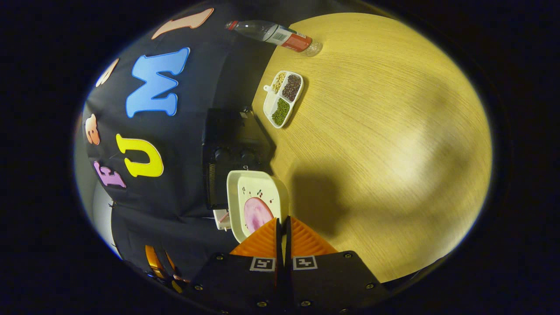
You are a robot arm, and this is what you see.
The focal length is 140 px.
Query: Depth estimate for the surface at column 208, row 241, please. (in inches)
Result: approx. 32.6 in
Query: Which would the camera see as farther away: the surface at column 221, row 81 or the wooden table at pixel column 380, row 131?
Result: the surface at column 221, row 81
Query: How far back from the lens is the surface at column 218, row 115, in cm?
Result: approx. 39.0 cm
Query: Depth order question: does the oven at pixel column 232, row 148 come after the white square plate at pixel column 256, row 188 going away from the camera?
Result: yes
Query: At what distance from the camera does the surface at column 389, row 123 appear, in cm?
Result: approx. 13.0 cm
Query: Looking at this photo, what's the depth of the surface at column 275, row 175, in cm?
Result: approx. 38.6 cm
